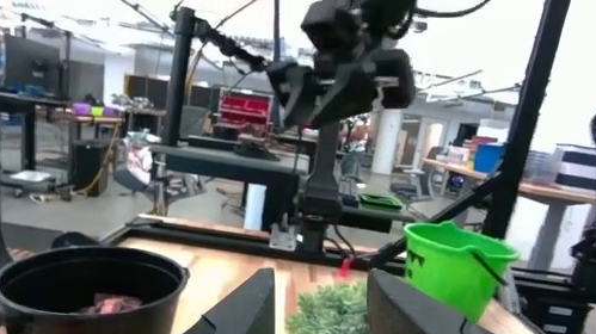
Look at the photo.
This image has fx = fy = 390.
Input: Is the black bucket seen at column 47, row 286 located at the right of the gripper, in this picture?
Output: no
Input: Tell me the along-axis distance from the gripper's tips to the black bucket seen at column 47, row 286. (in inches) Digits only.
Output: 8.5
